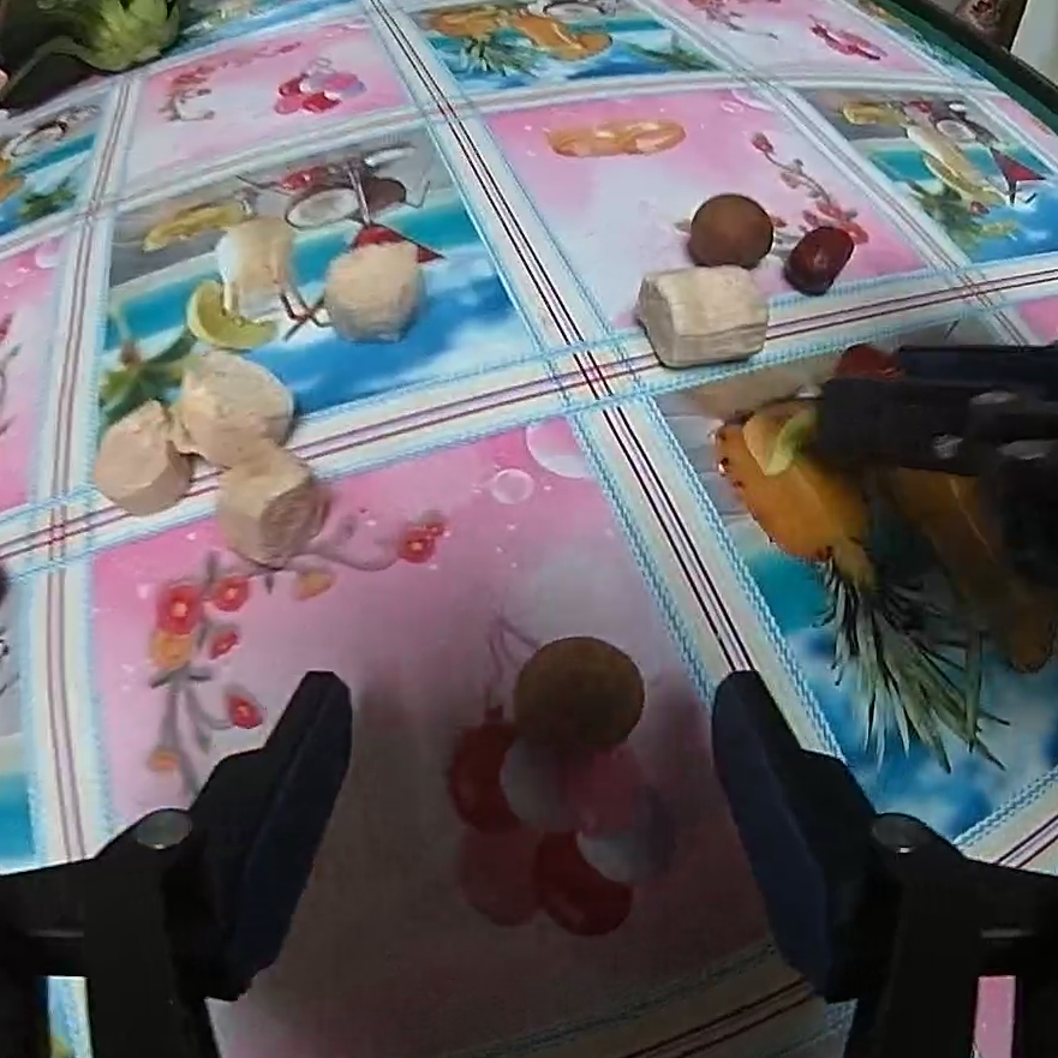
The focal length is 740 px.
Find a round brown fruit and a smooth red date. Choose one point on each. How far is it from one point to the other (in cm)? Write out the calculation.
Round brown fruit: pixel (579, 693), depth ~ 12.4 cm
Smooth red date: pixel (819, 258), depth ~ 19.7 cm
Difference across the image ~ 13.0 cm
Depth difference = 19.7 - 12.4 = 7.3 cm
Distance = sqrt(difference across the image**2 + depth difference**2) = sqrt(13.0**2 + 7.3**2) = 14.9 cm
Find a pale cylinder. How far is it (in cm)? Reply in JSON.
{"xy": [705, 316], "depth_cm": 17.0}
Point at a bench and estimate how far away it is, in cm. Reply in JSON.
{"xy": [897, 72], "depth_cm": 31.1}
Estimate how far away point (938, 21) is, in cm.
36.4
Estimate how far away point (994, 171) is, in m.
0.260
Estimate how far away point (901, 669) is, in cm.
14.1
